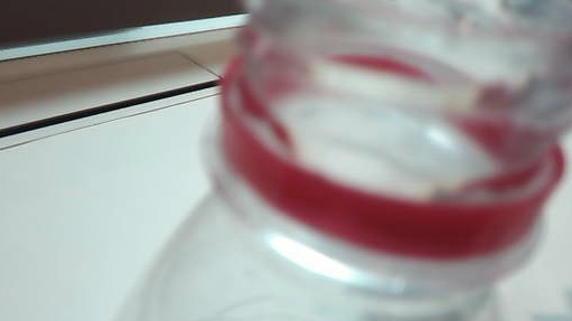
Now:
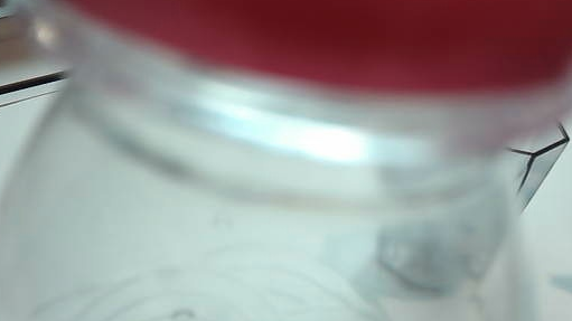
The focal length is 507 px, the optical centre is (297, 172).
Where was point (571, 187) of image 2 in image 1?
[555, 229]
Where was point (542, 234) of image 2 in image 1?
[528, 274]
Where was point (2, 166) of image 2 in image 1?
[19, 199]
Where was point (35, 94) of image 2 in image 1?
[49, 130]
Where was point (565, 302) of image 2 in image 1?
out of view
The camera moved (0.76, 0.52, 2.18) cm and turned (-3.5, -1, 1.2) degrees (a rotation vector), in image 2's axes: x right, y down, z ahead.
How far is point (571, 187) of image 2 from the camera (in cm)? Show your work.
Match in image 1: (555, 229)
Lens distortion: small
With the camera's turn undone = (555, 229) rotated by (3.5, 1, -1.2) degrees = (566, 193)
Parallax in y = 193 − 187 = 6 px, too small to triangulate
Estimated depth ≈ 40.5 cm
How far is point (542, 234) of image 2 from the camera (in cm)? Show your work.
Match in image 1: (528, 274)
Lens distortion: small
With the camera's turn undone = (528, 274) rotated by (3.5, 1, -1.2) degrees = (538, 238)
Parallax in x = 538 − 542 = -4 px, too small to triangulate
Estimated depth ≈ 35.2 cm
